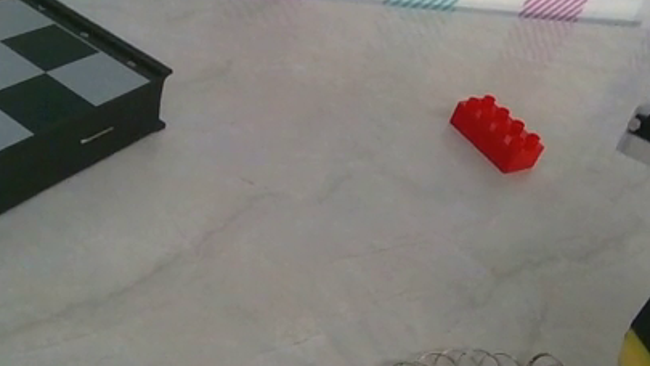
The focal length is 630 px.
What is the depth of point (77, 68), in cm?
35.6
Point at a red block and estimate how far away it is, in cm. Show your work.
Location: (498, 132)
Edges: (461, 101), (533, 166)
Apparent size = √((533 − 461)² + (166 − 101)²) = 97 px
True size ≈ 7.0 cm
Depth = focal length × true size ÷ apparent size = 630 × 7.0 ÷ 97 = 45.5 cm
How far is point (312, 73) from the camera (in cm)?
49.3
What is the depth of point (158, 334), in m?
0.286
